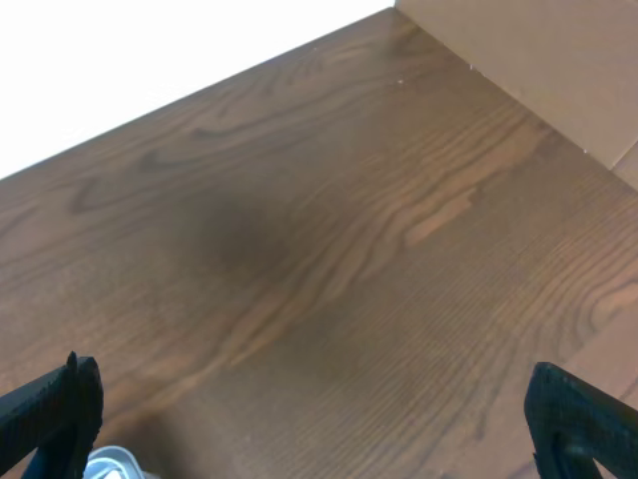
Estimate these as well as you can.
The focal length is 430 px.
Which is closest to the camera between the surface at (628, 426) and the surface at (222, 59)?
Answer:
the surface at (628, 426)
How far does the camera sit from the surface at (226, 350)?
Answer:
16.2 inches
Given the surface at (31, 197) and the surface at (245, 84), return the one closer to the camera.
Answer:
the surface at (31, 197)
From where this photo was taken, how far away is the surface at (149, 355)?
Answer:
16.0 inches
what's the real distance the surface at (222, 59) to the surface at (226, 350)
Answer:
15.6 inches
